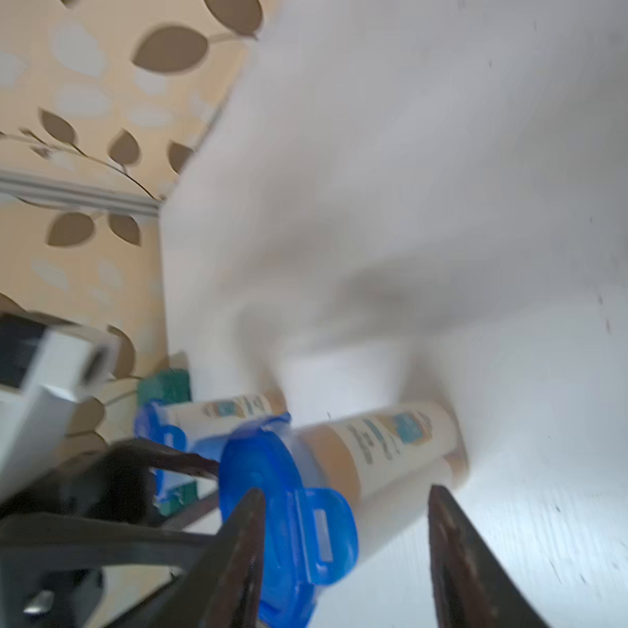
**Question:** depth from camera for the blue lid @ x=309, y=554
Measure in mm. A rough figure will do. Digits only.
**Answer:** 161

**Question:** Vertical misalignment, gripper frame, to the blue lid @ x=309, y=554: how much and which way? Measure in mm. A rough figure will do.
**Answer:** down: 79

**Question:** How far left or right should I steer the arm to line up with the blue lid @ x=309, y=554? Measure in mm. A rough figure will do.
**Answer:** left: 15

